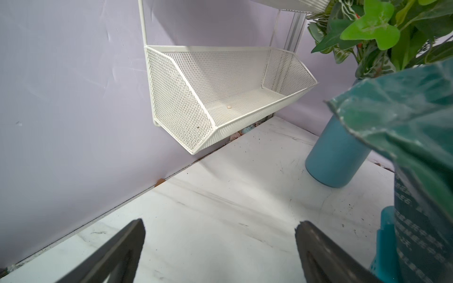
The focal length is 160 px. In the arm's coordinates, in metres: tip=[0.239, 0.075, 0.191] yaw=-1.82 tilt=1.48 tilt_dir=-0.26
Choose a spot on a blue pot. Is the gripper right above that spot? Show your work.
Blue pot: at (335, 157)
Where the gripper would land: below the picture
Gap right in the picture ≈ 0.248 m
Gap up in the picture ≈ 0.209 m
Picture right, in the arm's axes = (cos(yaw), sin(yaw)) = (cos(-1.82), sin(-1.82)) = (-0.247, -0.969)
Picture up, in the arm's axes = (-sin(yaw), cos(yaw)) = (0.969, -0.247)
Move = gap right × picture right + gap up × picture up = 0.248 × (-0.247, -0.969) + 0.209 × (0.969, -0.247) = (0.141, -0.292) m
Target = tip + move = (0.239, 0.075) + (0.141, -0.292) = (0.380, -0.217) m
Distance to move = √(0.141² + (-0.292)²) = 0.324 m
Lined up (within 0.02 m)? 0.324 ≥ 0.02, so no
